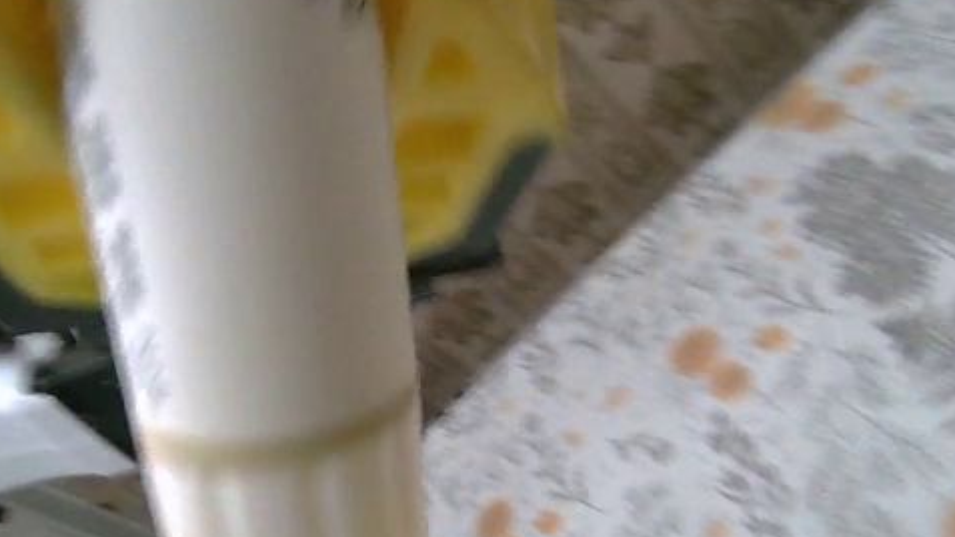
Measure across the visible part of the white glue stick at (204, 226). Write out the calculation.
Actual size ≈ 2.3 cm
Edge pixels: (96, 241), (397, 201)
Size in the image = √((397 − 96)² + (241 − 201)²) = 304 px
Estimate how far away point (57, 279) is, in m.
0.09
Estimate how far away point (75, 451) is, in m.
0.27
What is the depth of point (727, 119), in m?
0.71
